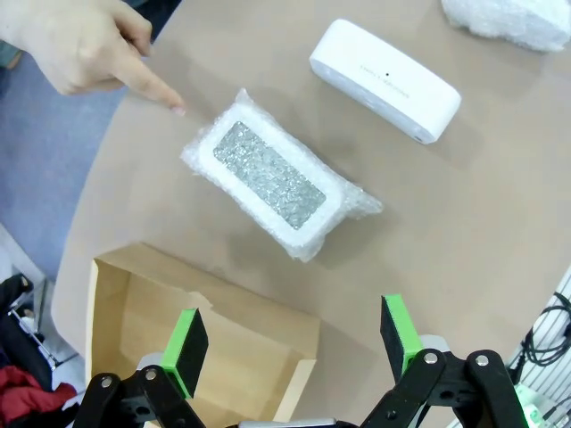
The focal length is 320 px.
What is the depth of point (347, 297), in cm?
34.5
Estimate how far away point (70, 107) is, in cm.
136.5
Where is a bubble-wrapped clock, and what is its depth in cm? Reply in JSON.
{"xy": [274, 181], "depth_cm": 28.5}
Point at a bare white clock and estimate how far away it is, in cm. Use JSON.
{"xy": [385, 79], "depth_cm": 24.5}
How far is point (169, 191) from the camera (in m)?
0.362
